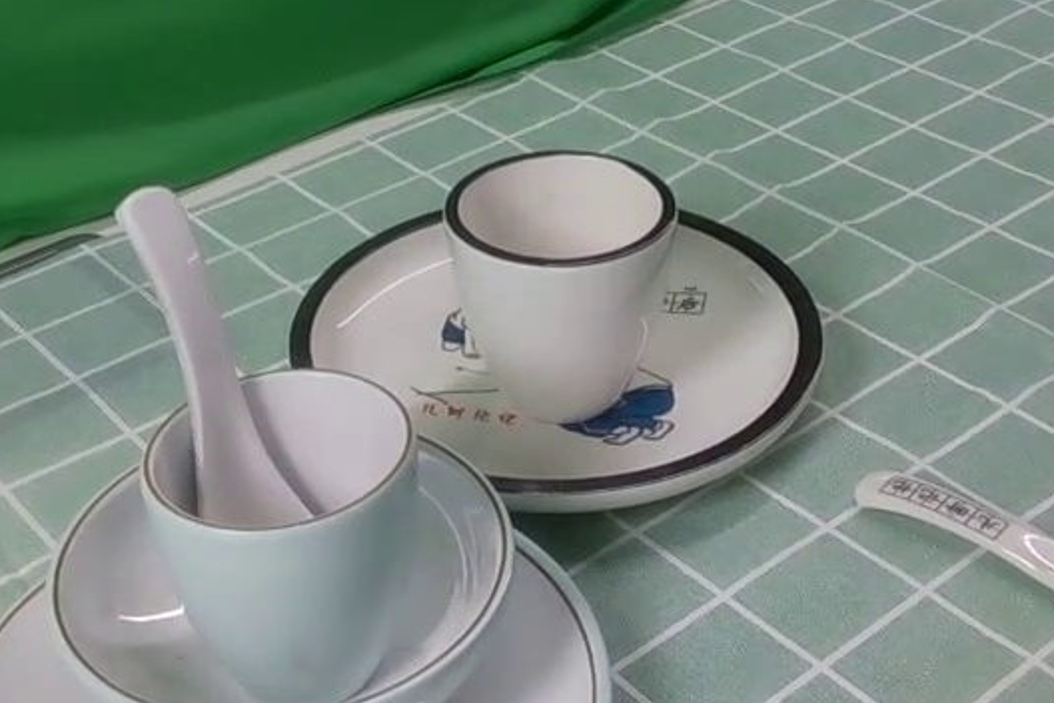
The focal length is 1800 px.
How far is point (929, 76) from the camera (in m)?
0.862
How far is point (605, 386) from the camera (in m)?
0.616
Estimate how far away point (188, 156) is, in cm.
78.8
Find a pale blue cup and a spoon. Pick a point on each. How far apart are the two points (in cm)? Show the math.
Pale blue cup: pixel (288, 588), depth ≈ 46.0 cm
Spoon: pixel (244, 494), depth ≈ 49.8 cm
Offset in the image plane ≈ 2.4 cm
Depth offset = 49.8 − 46.0 = 3.8 cm
Total distance = √(offset in the image plane² + depth offset²) = √(2.4² + 3.8²) = 4.5 cm
